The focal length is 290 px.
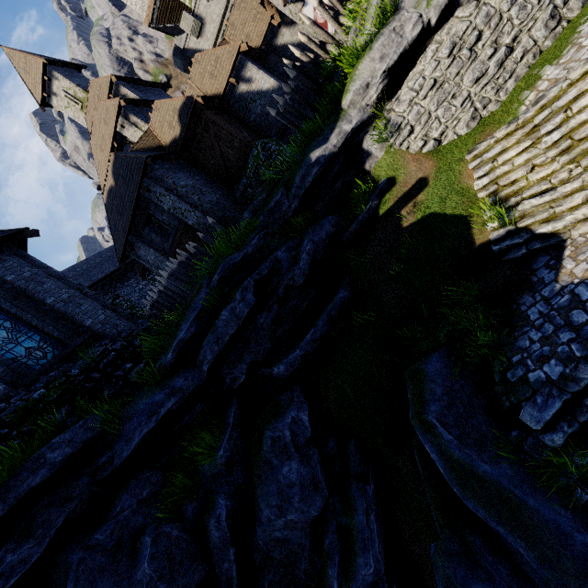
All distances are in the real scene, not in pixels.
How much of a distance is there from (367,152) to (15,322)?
1333 centimetres

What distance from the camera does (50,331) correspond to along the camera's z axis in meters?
9.95

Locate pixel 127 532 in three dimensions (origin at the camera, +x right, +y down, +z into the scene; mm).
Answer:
(-3815, 5455, 6727)

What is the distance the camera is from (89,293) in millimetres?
11641

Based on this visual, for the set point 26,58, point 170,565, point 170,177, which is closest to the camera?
point 170,565

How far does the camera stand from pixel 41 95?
25891mm

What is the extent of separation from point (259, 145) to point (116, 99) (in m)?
11.5

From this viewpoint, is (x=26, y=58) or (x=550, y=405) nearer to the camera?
(x=550, y=405)

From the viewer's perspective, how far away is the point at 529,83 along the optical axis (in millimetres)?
8164

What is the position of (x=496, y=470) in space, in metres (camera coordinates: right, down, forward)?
(3.38, 2.95, 4.90)

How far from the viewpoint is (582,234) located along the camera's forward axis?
6301 millimetres

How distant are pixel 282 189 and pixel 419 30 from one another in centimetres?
603

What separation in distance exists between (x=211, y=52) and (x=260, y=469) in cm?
2188

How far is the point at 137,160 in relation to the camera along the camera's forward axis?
14.9 meters

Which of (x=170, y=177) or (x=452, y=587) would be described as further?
(x=170, y=177)

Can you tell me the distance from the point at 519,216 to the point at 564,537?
21.5 ft

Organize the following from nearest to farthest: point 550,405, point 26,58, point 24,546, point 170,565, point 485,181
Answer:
1. point 550,405
2. point 24,546
3. point 170,565
4. point 485,181
5. point 26,58

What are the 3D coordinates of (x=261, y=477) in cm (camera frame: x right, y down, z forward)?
(-79, 442, 708)

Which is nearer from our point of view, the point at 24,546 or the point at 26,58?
the point at 24,546

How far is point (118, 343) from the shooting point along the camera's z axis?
10.5 meters

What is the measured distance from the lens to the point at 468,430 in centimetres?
554

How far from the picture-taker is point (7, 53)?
2627cm

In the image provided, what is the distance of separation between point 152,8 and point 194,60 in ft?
87.7
